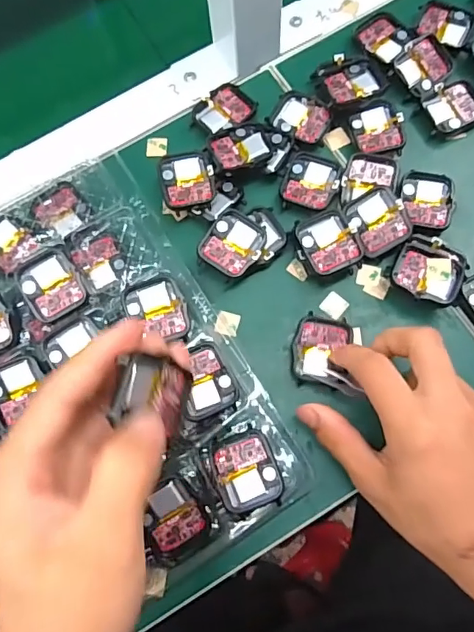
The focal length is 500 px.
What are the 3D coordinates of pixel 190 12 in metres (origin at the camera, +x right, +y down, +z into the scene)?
(-0.039, -0.257, 0.427)

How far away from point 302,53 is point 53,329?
28.6 cm

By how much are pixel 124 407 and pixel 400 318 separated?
21.1cm

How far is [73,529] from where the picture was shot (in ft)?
0.617

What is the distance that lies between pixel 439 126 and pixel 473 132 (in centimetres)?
2.9

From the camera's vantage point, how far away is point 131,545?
0.189 metres

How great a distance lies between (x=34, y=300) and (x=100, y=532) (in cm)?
19.0

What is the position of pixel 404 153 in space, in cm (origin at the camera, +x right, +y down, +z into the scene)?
(12.3, -12.0, 37.0)

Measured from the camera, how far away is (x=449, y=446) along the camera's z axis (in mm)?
262

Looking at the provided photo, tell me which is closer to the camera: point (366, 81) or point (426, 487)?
point (426, 487)

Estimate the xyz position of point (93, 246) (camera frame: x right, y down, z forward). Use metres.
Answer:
(-0.100, -0.049, 0.353)

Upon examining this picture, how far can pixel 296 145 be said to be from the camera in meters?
0.368

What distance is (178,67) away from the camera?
1.317 feet

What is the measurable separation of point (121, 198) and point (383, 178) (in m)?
0.187

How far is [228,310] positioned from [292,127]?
0.148 metres

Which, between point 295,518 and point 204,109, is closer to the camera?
point 295,518

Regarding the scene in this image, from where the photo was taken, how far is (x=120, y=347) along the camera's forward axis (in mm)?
213

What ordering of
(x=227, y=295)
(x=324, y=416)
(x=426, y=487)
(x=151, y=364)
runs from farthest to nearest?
1. (x=227, y=295)
2. (x=324, y=416)
3. (x=426, y=487)
4. (x=151, y=364)

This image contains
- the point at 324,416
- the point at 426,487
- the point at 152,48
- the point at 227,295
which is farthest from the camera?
the point at 152,48

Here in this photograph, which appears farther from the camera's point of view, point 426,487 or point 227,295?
point 227,295

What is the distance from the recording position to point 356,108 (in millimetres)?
368

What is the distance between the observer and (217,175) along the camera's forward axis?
36.2cm

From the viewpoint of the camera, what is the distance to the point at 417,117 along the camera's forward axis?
14.85 inches
